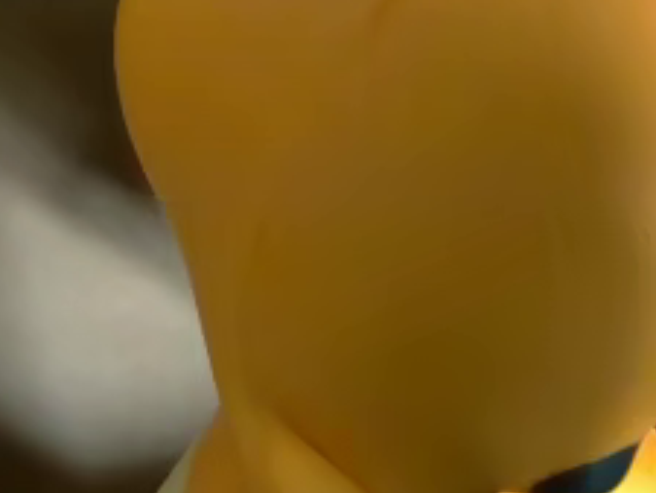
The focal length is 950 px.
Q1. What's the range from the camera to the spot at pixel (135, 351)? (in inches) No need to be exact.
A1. Roughly 9 in.

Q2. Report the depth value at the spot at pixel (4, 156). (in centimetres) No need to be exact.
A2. The camera is 21 cm from the spot at pixel (4, 156).

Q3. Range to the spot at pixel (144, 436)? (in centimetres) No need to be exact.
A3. Roughly 22 cm from the viewpoint.

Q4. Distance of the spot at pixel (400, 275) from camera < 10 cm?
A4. Yes

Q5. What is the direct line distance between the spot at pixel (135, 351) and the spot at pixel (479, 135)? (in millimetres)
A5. Somewhere around 162 mm.

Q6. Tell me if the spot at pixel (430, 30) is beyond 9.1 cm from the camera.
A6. No

